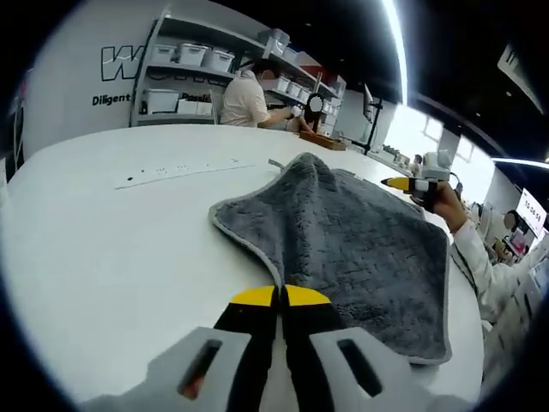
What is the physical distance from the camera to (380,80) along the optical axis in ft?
11.359

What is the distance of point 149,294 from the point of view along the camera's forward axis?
95 millimetres

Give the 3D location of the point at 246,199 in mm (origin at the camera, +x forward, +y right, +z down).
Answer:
(205, -36, -7)

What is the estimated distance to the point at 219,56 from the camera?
4.698 ft

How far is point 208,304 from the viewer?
0.355ft

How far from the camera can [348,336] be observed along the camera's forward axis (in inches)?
2.17

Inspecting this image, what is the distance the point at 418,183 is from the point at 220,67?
7.207ft

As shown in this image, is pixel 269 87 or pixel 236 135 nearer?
pixel 236 135

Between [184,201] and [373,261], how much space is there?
9.29 inches

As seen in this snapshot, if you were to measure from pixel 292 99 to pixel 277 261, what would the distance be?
10.944 ft

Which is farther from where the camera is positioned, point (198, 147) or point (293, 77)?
point (293, 77)

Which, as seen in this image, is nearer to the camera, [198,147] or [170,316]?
[170,316]

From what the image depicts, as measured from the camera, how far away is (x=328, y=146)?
1070mm

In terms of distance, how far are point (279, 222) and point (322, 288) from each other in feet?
0.261

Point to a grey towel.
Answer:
(343, 235)

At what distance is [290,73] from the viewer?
9.275 feet

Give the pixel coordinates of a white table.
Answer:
(111, 248)

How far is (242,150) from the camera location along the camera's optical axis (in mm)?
488

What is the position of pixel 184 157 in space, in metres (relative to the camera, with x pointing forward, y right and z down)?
(0.340, -0.201, -0.103)
